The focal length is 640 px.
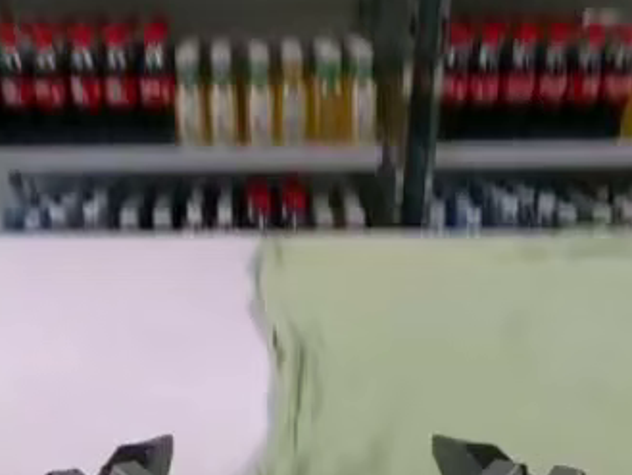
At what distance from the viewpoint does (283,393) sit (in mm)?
364

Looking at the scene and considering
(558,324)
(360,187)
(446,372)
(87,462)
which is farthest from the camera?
(360,187)

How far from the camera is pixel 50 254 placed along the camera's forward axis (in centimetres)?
51.1

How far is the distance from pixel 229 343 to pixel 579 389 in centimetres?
21.6

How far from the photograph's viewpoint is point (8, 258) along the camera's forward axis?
1.644 ft

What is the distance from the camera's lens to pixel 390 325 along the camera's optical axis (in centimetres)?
43.7

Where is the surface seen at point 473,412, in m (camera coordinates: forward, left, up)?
(0.360, -0.089, -0.100)

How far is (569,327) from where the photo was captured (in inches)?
17.47

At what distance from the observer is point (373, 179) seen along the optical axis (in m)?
1.414

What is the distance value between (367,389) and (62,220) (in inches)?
42.63

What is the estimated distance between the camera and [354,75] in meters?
1.314

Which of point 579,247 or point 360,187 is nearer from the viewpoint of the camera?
point 579,247

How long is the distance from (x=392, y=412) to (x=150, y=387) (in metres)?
0.142

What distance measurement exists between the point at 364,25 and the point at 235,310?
103.0cm

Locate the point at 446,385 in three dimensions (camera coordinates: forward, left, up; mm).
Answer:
(382, -78, -89)

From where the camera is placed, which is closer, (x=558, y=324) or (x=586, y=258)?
(x=558, y=324)

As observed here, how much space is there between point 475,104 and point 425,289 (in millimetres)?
929

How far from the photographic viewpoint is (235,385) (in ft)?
1.210

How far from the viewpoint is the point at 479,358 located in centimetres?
40.8

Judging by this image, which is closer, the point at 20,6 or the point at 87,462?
the point at 87,462

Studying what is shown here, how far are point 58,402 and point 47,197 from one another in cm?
109.2

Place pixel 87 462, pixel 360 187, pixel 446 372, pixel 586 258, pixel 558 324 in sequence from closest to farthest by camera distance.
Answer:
pixel 87 462
pixel 446 372
pixel 558 324
pixel 586 258
pixel 360 187

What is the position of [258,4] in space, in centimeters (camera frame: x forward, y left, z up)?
(130.6, 11.9, 46.1)
